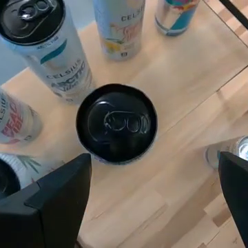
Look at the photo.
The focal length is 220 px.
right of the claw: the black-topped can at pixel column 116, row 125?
No.

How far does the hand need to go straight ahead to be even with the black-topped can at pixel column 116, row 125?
4.0 centimeters.

